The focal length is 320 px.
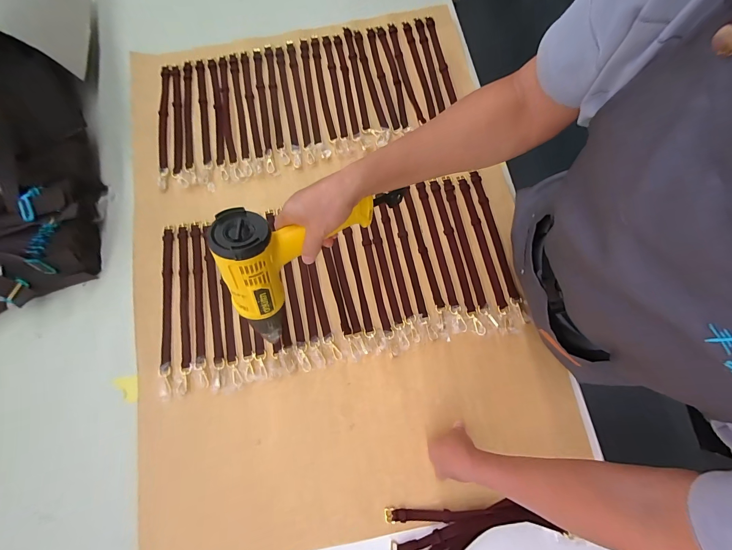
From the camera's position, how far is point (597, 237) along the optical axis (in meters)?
0.269

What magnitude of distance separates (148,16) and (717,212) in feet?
3.972

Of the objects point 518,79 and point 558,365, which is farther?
point 558,365

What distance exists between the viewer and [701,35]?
172 millimetres

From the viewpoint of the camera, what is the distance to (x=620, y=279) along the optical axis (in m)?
0.251

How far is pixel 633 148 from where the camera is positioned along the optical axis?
0.220m

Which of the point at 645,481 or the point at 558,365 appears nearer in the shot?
the point at 645,481

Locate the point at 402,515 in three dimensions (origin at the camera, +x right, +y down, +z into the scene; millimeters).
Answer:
(61, 403, 545)

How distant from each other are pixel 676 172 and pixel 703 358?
12.2cm

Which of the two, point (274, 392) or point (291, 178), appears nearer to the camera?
point (274, 392)

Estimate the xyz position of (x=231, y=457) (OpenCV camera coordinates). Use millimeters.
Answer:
(-236, 322, 570)

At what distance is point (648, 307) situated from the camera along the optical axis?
0.776 ft

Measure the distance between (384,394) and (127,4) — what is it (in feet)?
3.804

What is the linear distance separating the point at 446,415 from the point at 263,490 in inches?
13.42

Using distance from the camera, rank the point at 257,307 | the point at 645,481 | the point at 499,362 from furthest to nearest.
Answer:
the point at 499,362
the point at 257,307
the point at 645,481

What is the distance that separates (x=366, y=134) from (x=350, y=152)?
2.20 inches

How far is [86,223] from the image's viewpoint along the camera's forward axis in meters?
0.630

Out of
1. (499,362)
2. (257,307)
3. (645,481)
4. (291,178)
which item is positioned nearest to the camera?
(645,481)

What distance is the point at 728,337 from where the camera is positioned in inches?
7.43

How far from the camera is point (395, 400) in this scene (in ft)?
1.956

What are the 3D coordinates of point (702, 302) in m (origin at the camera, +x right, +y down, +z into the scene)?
(0.201, 0.017, 0.193)

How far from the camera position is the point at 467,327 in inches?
23.89

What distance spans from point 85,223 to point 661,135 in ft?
2.756
